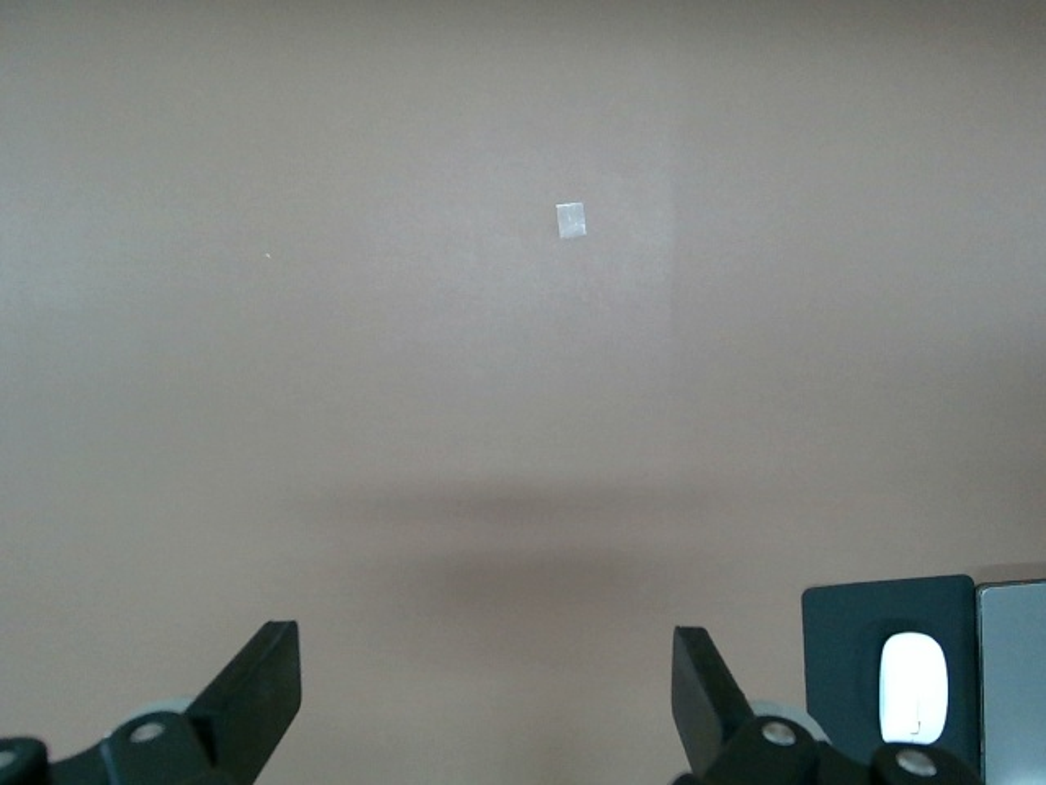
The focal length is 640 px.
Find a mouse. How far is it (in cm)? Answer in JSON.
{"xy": [916, 686], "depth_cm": 57.8}
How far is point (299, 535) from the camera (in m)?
0.598
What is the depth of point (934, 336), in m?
0.567
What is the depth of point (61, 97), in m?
0.565
